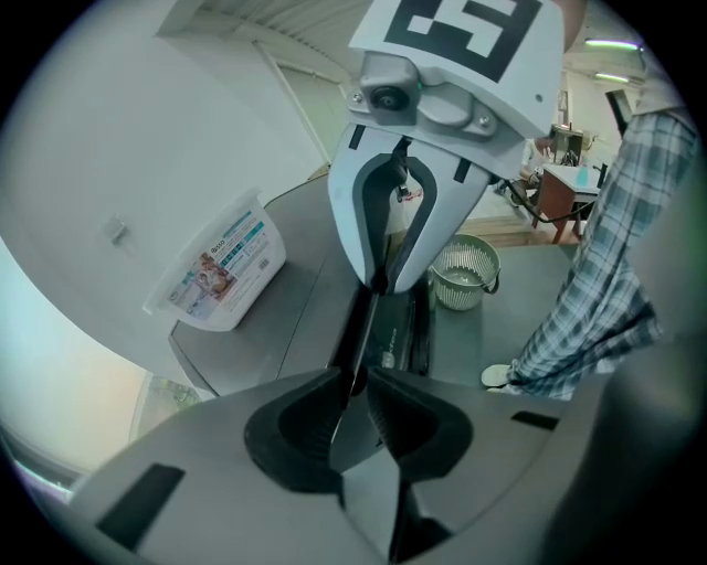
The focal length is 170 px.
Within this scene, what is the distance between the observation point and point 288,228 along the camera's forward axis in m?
0.288

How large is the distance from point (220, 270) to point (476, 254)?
1.048 metres

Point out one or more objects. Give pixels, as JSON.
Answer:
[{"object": "wire basket", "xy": [464, 274]}]

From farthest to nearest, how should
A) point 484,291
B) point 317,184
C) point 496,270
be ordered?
1. point 484,291
2. point 496,270
3. point 317,184

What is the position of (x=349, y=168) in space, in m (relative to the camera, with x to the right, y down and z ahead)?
(-0.001, -0.076, 0.094)

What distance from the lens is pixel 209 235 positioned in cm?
12.3

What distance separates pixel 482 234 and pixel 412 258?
152.8 centimetres

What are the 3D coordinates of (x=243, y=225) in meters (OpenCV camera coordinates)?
(-0.111, -0.062, 0.148)

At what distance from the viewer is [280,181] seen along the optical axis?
109.4cm

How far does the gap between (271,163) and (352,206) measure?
4.523 feet

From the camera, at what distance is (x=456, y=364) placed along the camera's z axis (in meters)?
0.720

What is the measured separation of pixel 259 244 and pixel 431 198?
171 millimetres

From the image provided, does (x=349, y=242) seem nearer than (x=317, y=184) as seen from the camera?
Yes

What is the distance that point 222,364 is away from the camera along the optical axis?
5.85 inches

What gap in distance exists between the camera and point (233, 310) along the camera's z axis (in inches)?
6.35

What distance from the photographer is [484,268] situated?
759 mm

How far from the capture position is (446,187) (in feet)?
0.260

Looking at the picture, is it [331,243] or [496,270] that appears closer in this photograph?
[331,243]
